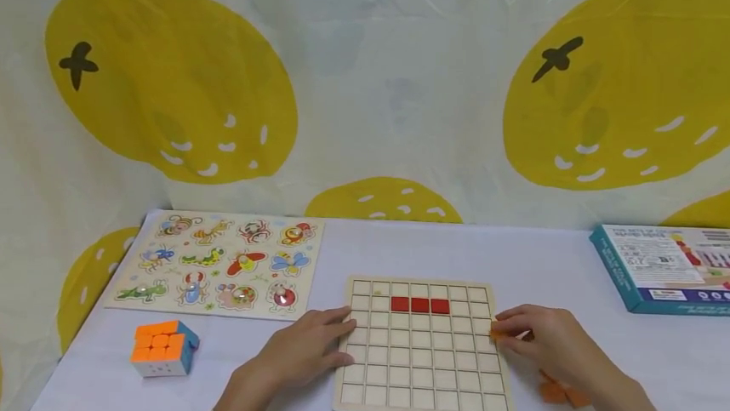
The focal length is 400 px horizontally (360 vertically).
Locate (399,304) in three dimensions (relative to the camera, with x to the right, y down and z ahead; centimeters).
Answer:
(5.1, 16.3, 57.8)

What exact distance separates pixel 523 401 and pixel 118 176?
67.5cm

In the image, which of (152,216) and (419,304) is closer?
(419,304)

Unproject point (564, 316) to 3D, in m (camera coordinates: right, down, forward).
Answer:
(0.225, 0.139, 0.442)

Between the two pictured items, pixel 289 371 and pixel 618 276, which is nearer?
pixel 289 371

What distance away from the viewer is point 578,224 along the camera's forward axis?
69.4 cm

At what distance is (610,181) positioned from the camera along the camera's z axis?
62.9cm

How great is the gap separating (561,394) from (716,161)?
43.3 centimetres

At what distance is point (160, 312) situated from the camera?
1.852ft

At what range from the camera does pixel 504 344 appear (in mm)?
503

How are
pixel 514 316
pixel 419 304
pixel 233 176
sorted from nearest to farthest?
pixel 514 316 → pixel 419 304 → pixel 233 176

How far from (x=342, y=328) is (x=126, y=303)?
332 mm

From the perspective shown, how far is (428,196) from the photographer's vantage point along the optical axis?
666 mm

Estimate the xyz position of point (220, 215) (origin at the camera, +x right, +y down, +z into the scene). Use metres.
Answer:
(-0.264, 0.020, 0.725)

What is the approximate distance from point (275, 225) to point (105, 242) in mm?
266

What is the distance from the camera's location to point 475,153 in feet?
1.97

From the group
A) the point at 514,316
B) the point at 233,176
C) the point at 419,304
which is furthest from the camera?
the point at 233,176

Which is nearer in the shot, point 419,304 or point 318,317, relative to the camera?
point 318,317

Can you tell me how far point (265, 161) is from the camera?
635 millimetres

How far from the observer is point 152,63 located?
1.731 ft

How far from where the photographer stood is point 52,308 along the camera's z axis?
0.51 m

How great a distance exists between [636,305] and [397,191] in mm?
395

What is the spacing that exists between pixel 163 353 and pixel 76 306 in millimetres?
200
